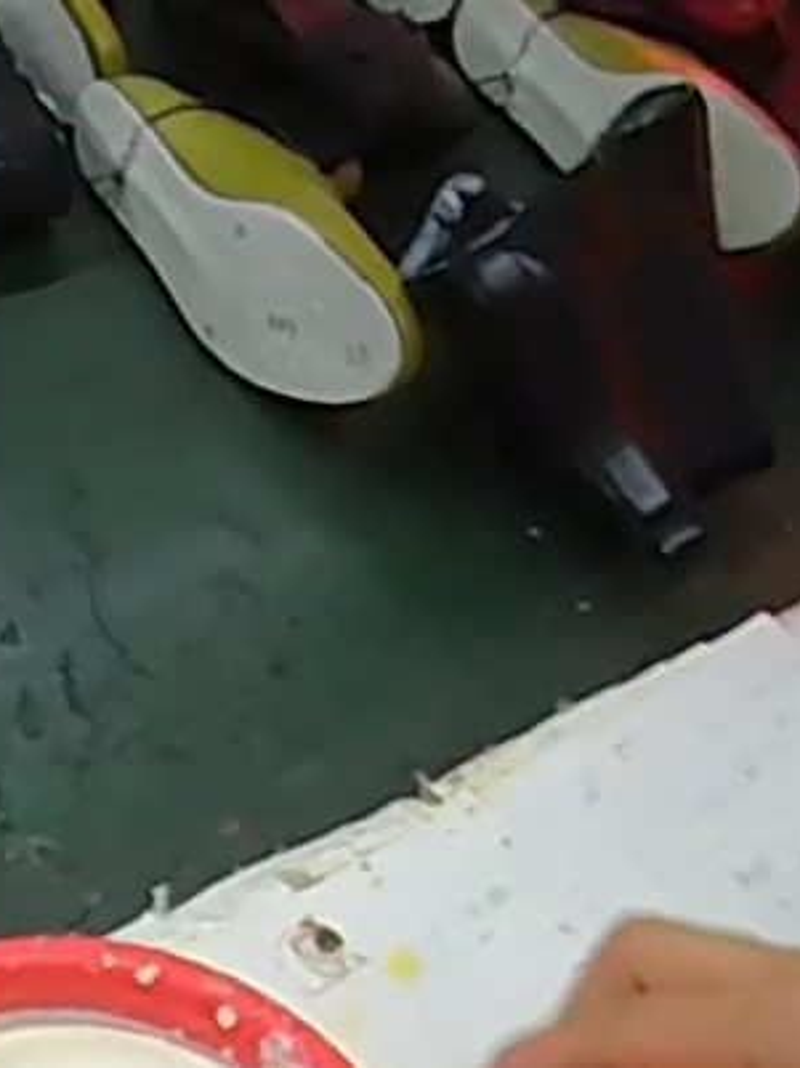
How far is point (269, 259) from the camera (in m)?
0.717
